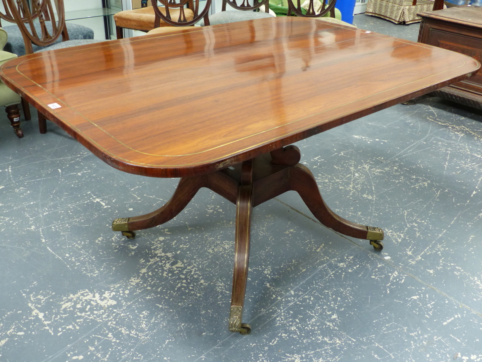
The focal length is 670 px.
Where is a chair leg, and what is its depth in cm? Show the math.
Pixel: (14, 118)
Edges: (10, 104), (20, 137)
Apparent span = sqrt((20 - 10)**2 + (137 - 104)**2) = 34 px
Real span ~ 16.5 cm
Depth = focal length * real span / apparent span = 670 * 16.5 / 34 = 325.1 cm
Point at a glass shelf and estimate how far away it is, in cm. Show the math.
Pixel: (89, 13)
Edges: (65, 16), (119, 10)
Apparent span = sqrt((119 - 65)**2 + (16 - 10)**2) = 54 px
Real span ~ 34.0 cm
Depth = focal length * real span / apparent span = 670 * 34.0 / 54 = 421.9 cm
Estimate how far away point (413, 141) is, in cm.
334.2
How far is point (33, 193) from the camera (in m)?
2.871
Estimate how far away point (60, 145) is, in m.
3.252
